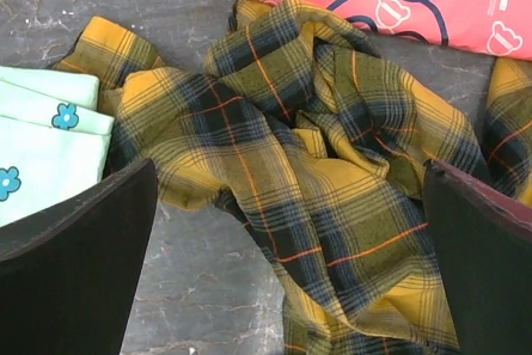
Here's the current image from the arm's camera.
Would you be wrong to say the mint garment near (5, 148) is in neither the centre nor the right of the picture?
no

To push the mint garment near (5, 148) out of the shot without it ever being centred, should the camera turn left or right?
right

